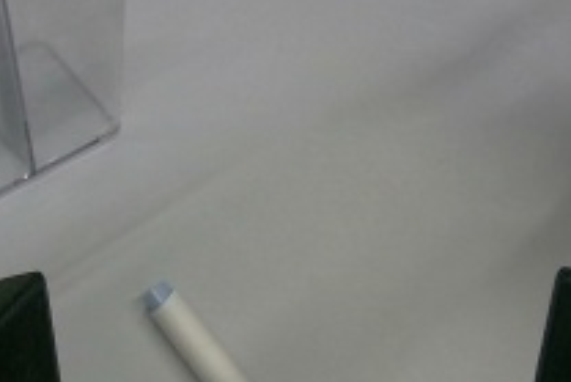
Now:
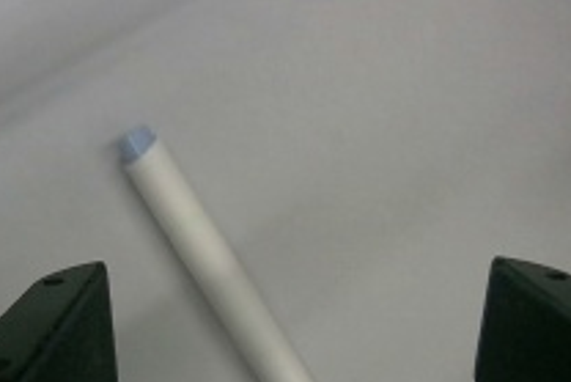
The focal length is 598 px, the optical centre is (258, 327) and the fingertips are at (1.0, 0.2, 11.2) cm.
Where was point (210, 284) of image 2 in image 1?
out of view
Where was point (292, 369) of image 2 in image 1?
out of view
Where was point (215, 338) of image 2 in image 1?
out of view
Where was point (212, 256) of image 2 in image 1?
[221, 372]
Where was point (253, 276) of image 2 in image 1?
out of view
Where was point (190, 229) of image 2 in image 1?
[203, 354]
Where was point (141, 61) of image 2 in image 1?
[159, 237]
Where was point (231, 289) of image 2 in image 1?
out of view
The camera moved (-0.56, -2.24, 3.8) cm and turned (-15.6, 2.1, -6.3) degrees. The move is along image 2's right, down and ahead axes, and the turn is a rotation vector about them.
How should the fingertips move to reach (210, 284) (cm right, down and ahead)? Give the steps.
Match in image 1: out of view, so can't triangulate
Estimated depth ≈ 16.7 cm
Right of the camera = (x - centre x) · depth / focal length = (210 - 258) · 16.7 / 598 = -1.3 cm
Down from the camera = (y - centre y) · depth / focal length = (284 - 327) · 16.7 / 598 = -1.2 cm
From the fingertips = (right, down, depth) - fingertips = (-1.3, -1.2, 16.7) - (1.0, 0.2, 11.2) = (-2.3, -1.4, 5.5) cm
Between the fingers? no
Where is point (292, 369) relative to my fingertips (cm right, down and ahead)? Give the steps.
Match in image 1: out of view, so can't triangulate
Estimated depth ≈ 16.9 cm
Right of the camera = (x - centre x) · depth / focal length = (292 - 258) · 16.9 / 598 = 1.0 cm
Down from the camera = (y - centre y) · depth / focal length = (369 - 327) · 16.9 / 598 = 1.2 cm
From the fingertips = (right, down, depth) - fingertips = (1.0, 1.2, 16.9) - (1.0, 0.2, 11.2) = (0.0, 1.0, 5.7) cm
Between the fingers? no
